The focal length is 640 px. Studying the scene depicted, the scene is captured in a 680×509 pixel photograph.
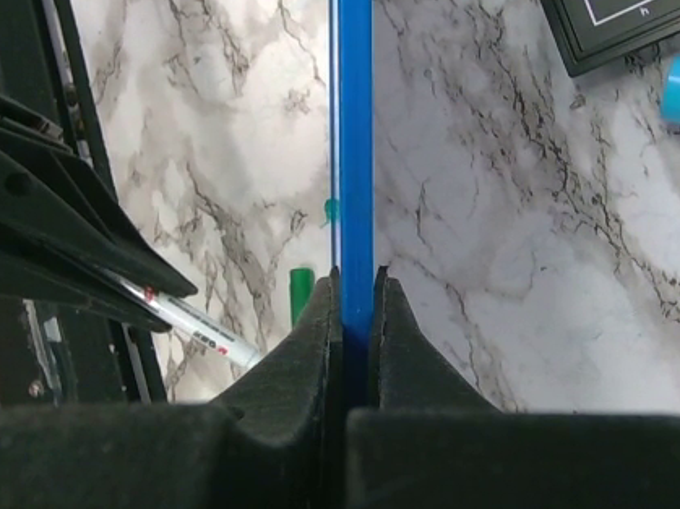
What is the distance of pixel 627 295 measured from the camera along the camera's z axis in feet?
0.846

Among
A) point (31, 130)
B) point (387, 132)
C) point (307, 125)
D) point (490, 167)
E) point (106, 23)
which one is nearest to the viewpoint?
point (31, 130)

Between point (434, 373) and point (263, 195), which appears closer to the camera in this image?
point (434, 373)

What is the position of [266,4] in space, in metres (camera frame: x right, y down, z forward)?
(-0.038, -0.132, 0.330)

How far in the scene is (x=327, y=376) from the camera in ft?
0.305

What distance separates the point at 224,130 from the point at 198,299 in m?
0.098

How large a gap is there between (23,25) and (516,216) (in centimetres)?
34.9

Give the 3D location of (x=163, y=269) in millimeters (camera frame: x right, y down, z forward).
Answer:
(-69, 6, 256)

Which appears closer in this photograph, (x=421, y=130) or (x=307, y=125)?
(x=421, y=130)

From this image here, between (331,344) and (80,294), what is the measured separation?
0.168m

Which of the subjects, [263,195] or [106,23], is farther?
[106,23]

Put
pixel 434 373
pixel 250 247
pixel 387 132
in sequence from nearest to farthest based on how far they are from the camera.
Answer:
pixel 434 373 → pixel 387 132 → pixel 250 247

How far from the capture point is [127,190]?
39.6 centimetres

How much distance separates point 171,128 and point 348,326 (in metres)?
0.292

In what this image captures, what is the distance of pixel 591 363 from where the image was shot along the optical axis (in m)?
0.269

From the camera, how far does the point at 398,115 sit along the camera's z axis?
300 mm

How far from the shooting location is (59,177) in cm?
25.4

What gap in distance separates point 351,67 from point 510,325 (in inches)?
8.20

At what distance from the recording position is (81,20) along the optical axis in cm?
40.0

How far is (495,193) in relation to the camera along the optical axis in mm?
281

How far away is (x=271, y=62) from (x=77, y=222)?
0.478 ft

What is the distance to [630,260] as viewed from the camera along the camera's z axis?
25.5cm

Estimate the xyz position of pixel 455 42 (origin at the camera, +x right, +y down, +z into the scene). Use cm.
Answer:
(5.2, -9.6, 28.1)
